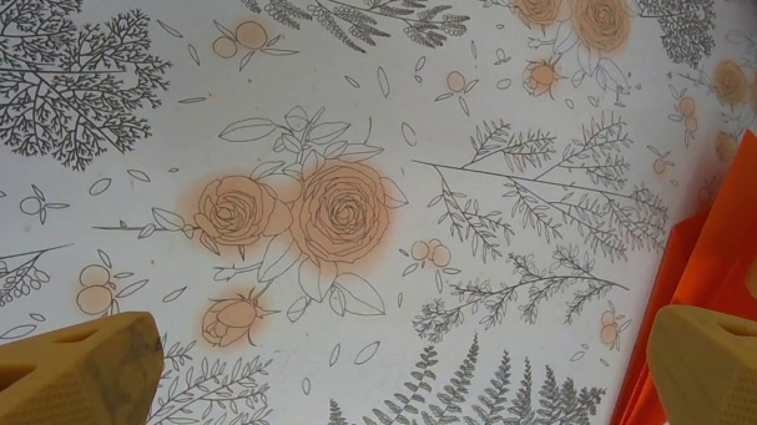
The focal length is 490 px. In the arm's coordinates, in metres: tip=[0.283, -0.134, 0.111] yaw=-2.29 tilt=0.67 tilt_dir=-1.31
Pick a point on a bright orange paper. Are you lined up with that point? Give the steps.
Bright orange paper: pixel (752, 213)
Spot straight below the gripper: (294, 267)
Offset right in the image ~ 0.255 m
Offset up in the image ~ 0.014 m
Image right, in the arm's axes = (cos(yaw), sin(yaw)) = (cos(-2.29), sin(-2.29)) = (-0.659, -0.752)
Image up, in the arm's axes = (-sin(yaw), cos(yaw)) = (0.752, -0.659)
Move = offset right * image right + offset up * image up = 0.255 * (-0.659, -0.752) + 0.014 * (0.752, -0.659) = (-0.158, -0.201) m
Target = tip + move = (0.283, -0.134) + (-0.158, -0.201) = (0.125, -0.335) m
Distance to move = sqrt((-0.158)**2 + (-0.201)**2) = 0.256 m
Lined up (within 0.02 m)? 0.256 >= 0.02, so no
